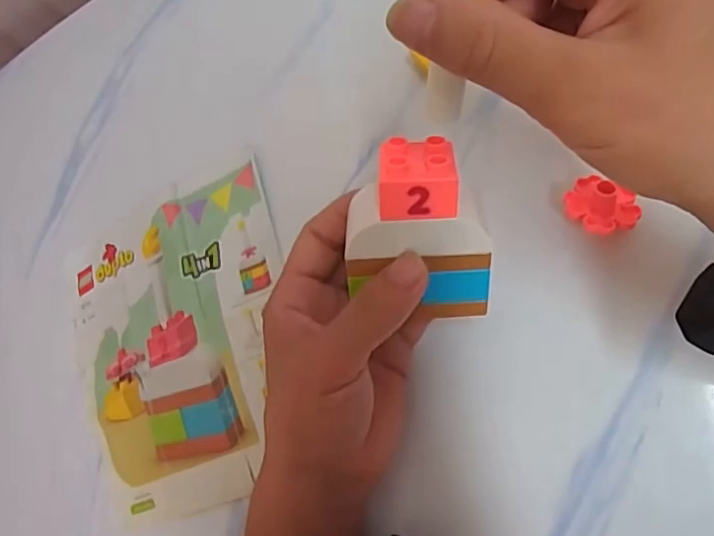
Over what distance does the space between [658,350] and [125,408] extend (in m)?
0.329

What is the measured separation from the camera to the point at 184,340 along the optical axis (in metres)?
0.371

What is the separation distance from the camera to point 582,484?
28.1 cm

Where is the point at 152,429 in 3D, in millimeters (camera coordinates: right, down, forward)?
(-137, 97, 367)

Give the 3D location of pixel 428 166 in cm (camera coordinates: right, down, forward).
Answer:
(2.7, -4.0, 23.9)

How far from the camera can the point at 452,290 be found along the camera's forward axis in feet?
0.893

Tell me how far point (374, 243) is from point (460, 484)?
136mm

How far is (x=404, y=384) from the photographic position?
0.315m

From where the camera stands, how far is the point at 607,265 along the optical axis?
0.301 m

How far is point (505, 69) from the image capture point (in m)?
0.153

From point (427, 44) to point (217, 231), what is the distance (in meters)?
0.245

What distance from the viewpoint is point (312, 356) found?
0.256 meters

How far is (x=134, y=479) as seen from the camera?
1.213ft

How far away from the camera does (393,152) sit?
0.246m

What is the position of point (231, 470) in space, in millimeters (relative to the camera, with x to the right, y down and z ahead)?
(-81, 117, 348)
